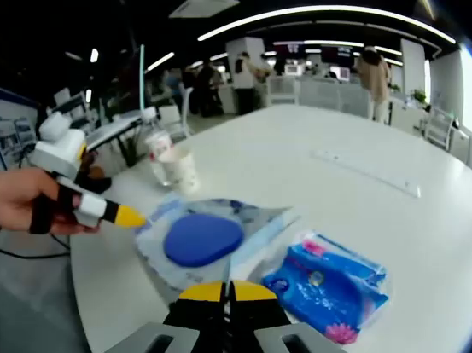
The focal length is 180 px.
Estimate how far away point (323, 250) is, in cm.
20.2
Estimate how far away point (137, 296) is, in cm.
19.5
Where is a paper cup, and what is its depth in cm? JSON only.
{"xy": [176, 161], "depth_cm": 30.3}
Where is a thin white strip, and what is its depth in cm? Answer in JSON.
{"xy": [166, 57], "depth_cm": 341.7}
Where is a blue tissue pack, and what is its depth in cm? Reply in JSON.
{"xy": [324, 283], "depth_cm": 15.8}
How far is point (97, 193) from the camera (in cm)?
44.9
